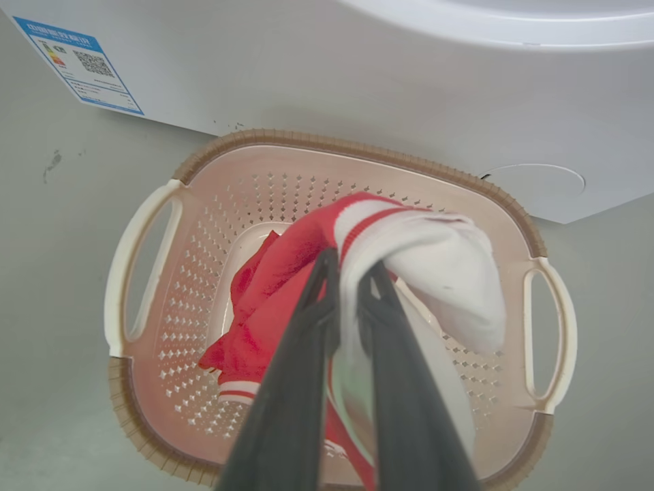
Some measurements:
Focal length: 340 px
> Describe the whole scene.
A pale basket with a tan rim and white handles sits on a grey floor, with red and white fabric in it. A dark two-fingered gripper reaches in from the bottom of the view and seems to be holding some of the fabric. A white appliance with a blue and white label stands behind the basket.
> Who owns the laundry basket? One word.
Unknown
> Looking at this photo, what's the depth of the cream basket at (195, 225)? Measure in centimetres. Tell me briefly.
Along the camera's viewing axis, the cream basket at (195, 225) is 27.3 centimeters out.
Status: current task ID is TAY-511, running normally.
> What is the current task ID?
TAY-511
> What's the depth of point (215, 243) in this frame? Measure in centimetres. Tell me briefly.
The z-distance from the camera to point (215, 243) is 30.9 centimeters.
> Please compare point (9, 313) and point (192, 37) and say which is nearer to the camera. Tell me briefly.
Between point (9, 313) and point (192, 37), the one that comes first in depth is point (192, 37).
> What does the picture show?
A gripper holds red and white fabric over a pale pink basket beside a white appliance.
